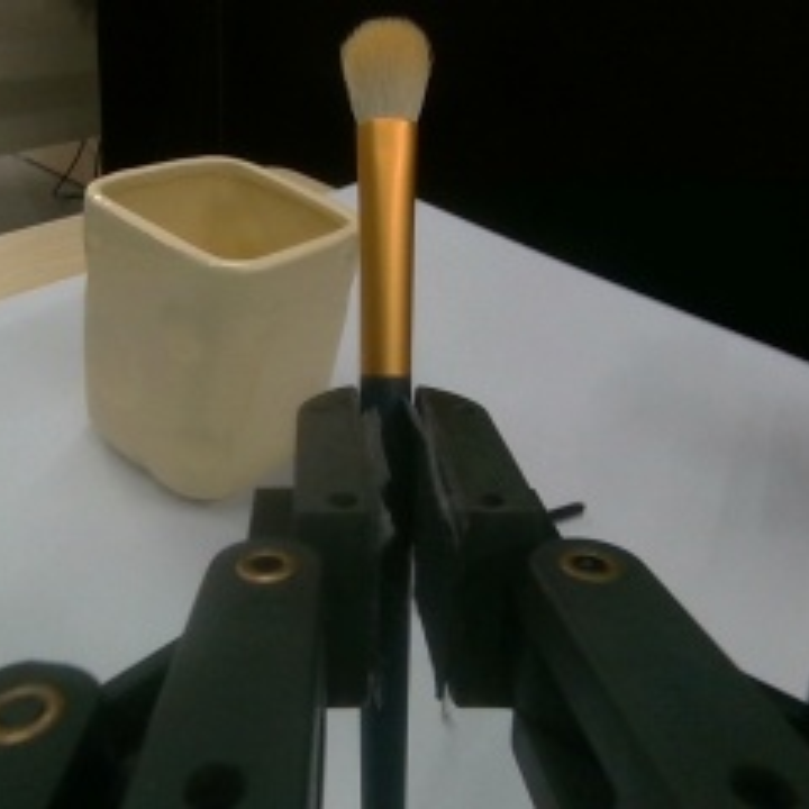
**How broad is the cup? Tell me briefly.**
About 3.8 inches.

**What is the true length of the cup, not its size in pixels? Tell me briefly.**
Maybe 5.5 inches.

**Which is nearer to us in this shot, the cup or the brush? Tell me briefly.**
Looks like the brush.

